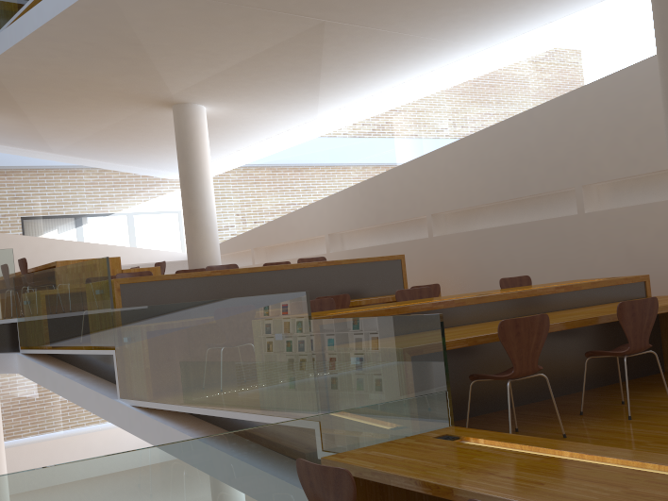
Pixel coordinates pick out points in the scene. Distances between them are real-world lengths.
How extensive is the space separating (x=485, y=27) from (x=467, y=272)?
8.62 ft

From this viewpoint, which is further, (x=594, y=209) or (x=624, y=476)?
(x=594, y=209)

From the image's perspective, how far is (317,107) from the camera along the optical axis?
10.9 metres

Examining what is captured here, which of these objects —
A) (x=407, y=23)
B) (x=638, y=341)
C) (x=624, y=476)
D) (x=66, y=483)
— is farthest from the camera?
(x=407, y=23)

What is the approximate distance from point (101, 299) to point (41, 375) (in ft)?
5.80

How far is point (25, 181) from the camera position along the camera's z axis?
45.7 feet

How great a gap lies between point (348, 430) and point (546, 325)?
1.43 meters

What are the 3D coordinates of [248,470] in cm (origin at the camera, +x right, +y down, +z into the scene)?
(-36, 93, 351)

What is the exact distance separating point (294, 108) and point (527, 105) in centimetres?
352

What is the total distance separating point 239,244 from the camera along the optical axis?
1375cm

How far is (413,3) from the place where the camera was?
7.42 meters

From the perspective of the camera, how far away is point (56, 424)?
13835 mm

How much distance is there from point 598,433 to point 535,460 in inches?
63.9

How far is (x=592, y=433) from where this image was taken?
15.1 ft

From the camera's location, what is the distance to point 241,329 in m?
5.51

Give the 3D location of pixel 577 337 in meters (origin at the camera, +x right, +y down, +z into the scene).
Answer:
(1.79, 0.64, 6.11)

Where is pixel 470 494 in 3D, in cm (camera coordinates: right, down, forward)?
(46, 83, 281)

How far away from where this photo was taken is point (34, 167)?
1402 cm

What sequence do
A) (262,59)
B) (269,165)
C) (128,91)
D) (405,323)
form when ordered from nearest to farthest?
(405,323) → (262,59) → (128,91) → (269,165)

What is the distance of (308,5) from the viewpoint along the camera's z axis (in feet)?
24.2

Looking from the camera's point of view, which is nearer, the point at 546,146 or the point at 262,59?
the point at 546,146

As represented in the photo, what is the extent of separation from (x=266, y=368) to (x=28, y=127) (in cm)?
844

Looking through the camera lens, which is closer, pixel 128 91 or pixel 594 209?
pixel 594 209
